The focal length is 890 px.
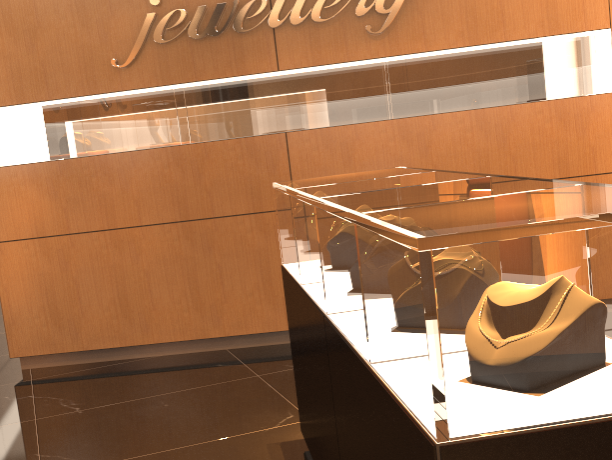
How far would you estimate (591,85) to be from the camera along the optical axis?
582 cm

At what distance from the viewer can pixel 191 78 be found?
593 cm

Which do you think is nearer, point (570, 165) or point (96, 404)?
point (96, 404)

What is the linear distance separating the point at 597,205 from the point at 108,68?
4.74 meters

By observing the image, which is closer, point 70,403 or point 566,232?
point 566,232

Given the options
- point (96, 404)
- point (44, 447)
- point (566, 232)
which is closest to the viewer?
point (566, 232)

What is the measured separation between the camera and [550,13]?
5.78 metres

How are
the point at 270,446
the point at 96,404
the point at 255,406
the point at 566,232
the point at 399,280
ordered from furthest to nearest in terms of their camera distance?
1. the point at 96,404
2. the point at 255,406
3. the point at 270,446
4. the point at 399,280
5. the point at 566,232

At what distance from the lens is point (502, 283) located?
1579 millimetres

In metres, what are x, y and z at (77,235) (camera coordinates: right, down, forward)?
(-1.58, 0.04, 6.09)

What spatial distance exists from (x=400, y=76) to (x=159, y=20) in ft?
5.39

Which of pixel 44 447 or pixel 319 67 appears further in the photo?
pixel 319 67

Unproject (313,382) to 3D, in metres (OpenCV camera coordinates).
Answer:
(0.03, 0.58, 3.34)

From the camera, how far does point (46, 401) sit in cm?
535

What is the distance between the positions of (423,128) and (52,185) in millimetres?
2553

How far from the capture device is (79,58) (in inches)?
234

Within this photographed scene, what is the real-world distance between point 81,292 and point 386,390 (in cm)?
452

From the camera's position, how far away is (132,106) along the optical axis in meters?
5.97

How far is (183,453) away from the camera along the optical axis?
13.6 ft

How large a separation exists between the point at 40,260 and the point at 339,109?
2.32 metres

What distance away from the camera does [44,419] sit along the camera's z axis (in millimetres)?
4971

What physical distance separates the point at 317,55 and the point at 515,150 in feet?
4.73

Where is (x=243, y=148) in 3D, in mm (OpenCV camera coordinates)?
(-424, -546, 5964)
